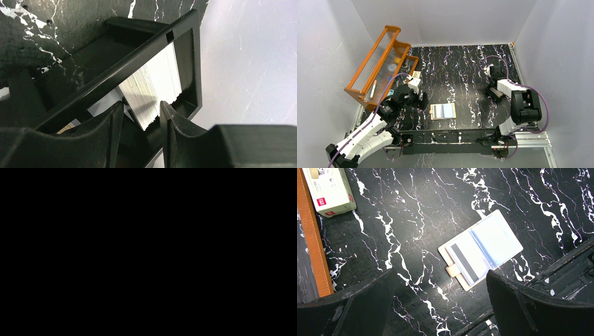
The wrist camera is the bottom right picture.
How far do I need to slide sideways to line up with the white box at (328, 189) in centimetres? No need to be exact.
Answer:
19 cm to the left
Along the gripper's pointing direction, how far is the fingertip plane from the white box at (328, 189) in centimetres? No need to be exact.
Answer:
16 cm
Align with the tan card holder at (481, 250): left or right?
Answer:
Right
How far must the jaws travel forward to reach the level of the tan card holder at (481, 250) in centimetres? No need to be exact.
Answer:
12 cm
